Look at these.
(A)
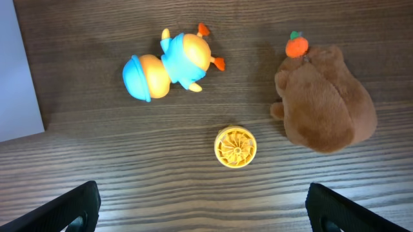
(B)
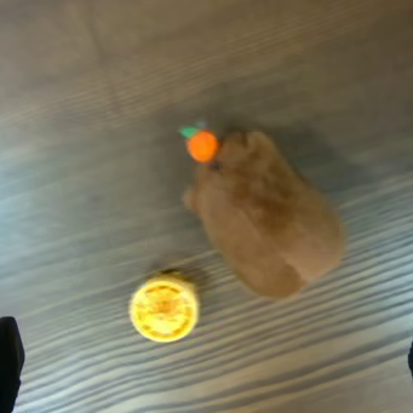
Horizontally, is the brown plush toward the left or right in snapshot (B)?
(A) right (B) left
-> A
